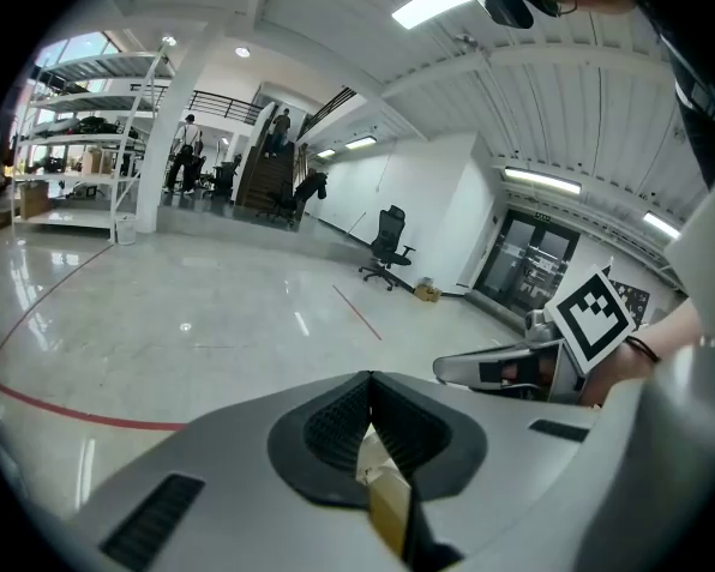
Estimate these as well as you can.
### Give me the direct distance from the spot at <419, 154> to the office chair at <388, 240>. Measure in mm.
1905 mm

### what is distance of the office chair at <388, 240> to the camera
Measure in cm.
264.6 cm

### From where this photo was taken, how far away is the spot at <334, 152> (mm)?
4882 mm

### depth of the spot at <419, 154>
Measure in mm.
2823 mm

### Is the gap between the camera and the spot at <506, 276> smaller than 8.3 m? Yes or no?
yes

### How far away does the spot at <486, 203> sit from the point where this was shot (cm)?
283.7 cm

